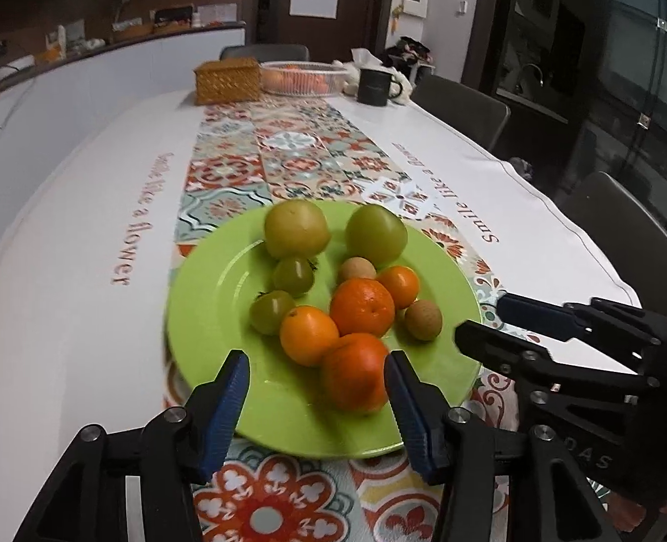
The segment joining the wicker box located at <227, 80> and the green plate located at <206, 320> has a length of 64.7 cm.
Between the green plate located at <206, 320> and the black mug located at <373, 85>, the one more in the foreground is the green plate.
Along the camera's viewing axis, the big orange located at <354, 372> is 13.9 cm out.
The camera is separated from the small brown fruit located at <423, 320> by 18.7 cm.
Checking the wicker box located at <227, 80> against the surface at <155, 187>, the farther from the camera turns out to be the wicker box located at <227, 80>.
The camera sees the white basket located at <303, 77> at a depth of 65.1 cm.
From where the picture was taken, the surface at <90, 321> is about 17.8 cm away.
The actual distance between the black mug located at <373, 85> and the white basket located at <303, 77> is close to 17.8 cm.
